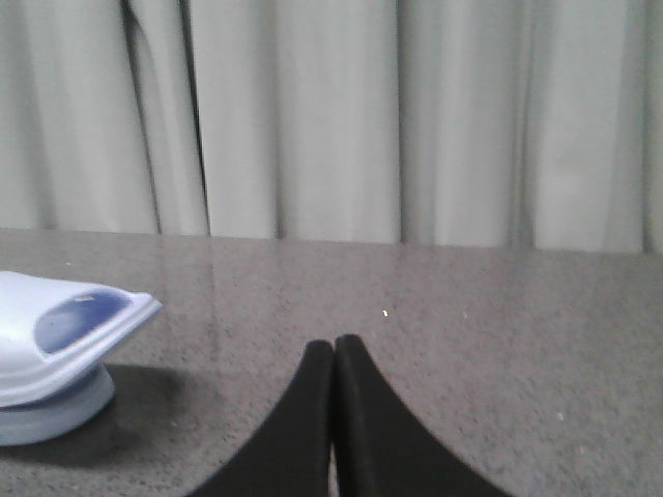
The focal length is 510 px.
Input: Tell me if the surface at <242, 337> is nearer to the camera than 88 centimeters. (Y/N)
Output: Y
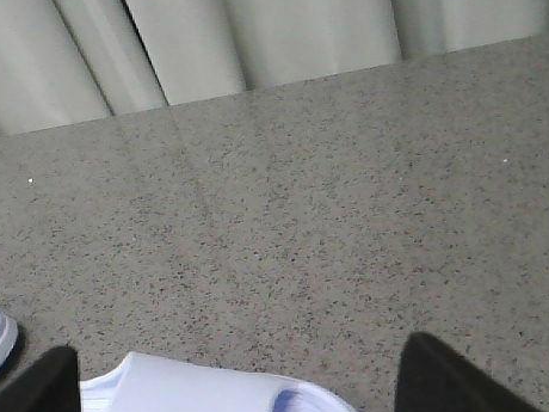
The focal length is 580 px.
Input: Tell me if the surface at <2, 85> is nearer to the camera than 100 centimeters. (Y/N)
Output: Y
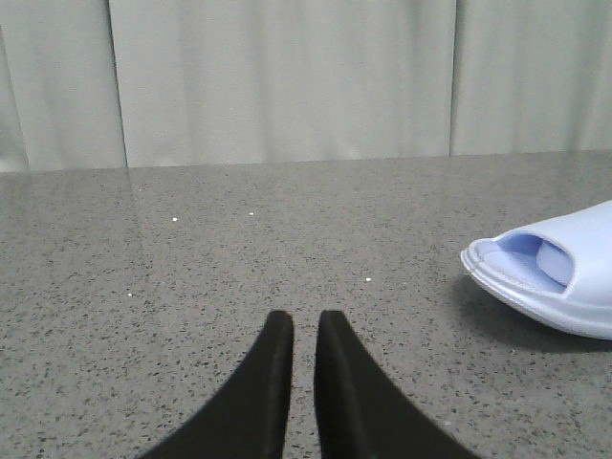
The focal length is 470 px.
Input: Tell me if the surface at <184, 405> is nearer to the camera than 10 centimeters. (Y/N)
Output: N
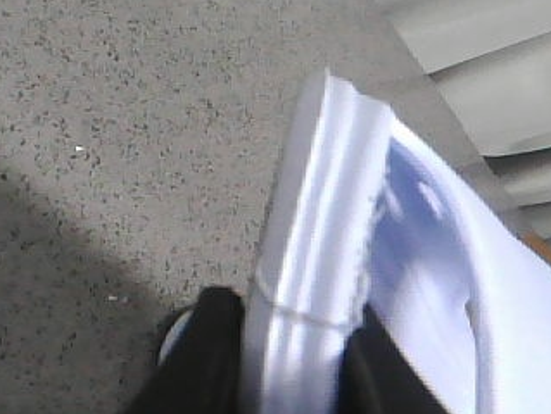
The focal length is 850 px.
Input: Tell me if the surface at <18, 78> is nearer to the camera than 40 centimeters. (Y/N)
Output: Y
